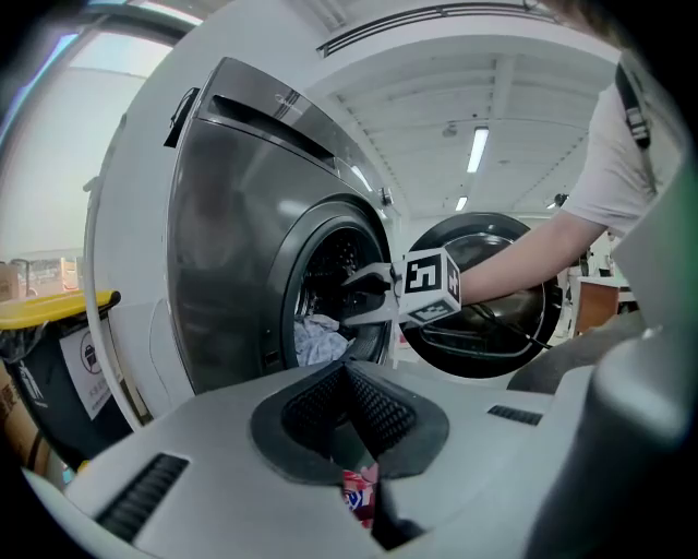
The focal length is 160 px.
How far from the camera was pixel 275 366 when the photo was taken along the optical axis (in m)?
0.168

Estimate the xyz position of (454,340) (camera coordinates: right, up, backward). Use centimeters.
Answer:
(28.2, -15.6, -37.2)

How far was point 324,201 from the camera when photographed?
0.220m

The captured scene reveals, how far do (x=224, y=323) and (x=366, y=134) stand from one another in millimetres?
2972

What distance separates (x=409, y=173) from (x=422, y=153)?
0.720m

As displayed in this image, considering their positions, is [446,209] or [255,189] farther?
[446,209]

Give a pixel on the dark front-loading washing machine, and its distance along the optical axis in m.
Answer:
(235, 229), 0.124 m

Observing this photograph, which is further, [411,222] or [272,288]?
[411,222]

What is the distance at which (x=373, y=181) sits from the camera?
380mm

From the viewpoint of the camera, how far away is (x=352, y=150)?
28.2 cm

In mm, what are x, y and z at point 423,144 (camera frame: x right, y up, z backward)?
(1282, 2251, -2118)

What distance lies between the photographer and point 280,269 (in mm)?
173

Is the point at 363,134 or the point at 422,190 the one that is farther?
the point at 422,190

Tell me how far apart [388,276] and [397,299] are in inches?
1.91

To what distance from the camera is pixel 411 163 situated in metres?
2.695

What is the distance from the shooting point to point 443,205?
472.2cm

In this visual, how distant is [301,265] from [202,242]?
0.113 m

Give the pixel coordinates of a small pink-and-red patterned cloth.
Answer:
(358, 496)

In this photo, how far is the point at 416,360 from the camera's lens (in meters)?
0.909
